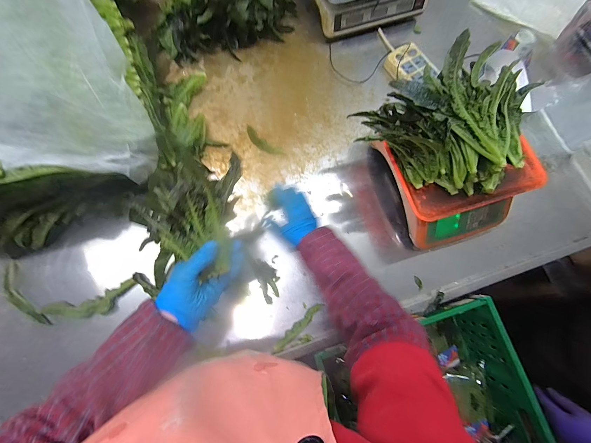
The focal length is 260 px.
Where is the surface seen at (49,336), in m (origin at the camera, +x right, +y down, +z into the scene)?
(-0.488, 0.229, 0.509)

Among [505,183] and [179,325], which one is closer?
[179,325]

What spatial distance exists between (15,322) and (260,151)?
61.2 cm

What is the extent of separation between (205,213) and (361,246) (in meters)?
0.373

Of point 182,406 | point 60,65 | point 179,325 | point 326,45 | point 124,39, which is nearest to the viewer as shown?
point 182,406

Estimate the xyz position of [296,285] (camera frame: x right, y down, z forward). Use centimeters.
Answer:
(0.3, 13.8, 55.1)

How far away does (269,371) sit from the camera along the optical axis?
30.8 cm

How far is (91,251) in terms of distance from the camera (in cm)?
55.8

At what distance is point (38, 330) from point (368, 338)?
632 mm

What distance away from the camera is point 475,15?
2.569 feet

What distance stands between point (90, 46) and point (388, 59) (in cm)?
67.4

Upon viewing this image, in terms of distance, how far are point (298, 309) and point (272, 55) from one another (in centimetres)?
67.2

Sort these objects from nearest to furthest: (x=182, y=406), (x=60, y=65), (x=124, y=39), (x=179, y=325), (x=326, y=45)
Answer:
1. (x=182, y=406)
2. (x=179, y=325)
3. (x=60, y=65)
4. (x=124, y=39)
5. (x=326, y=45)

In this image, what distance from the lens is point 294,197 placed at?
1.966 ft

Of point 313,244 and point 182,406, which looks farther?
point 313,244

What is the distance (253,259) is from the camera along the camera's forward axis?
555mm

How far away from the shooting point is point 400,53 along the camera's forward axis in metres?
0.693

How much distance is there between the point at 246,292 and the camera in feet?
1.800

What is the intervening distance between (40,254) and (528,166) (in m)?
1.044

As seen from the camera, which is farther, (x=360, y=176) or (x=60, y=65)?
(x=360, y=176)

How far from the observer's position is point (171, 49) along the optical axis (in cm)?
66.4

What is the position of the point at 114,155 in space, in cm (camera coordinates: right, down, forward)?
(-32.7, -11.9, 46.3)

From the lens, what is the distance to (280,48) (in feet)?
2.346
